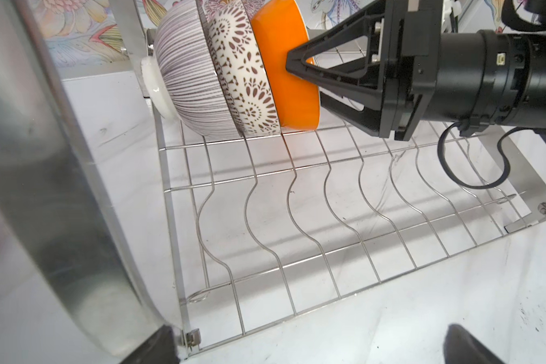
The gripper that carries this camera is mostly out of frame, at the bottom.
- TCP approach distance the orange bowl near <276, 23>: 0.19 metres
- the brown-and-white patterned bowl near <238, 55> L/R of the gripper: Left
- lateral and vertical gripper move to the orange bowl near <276, 23>: Left by 0.03 metres, up by 0.10 metres
- the brown-and-white patterned bowl near <238, 55> forward separation from the gripper tips along the tool axis: 0.16 metres
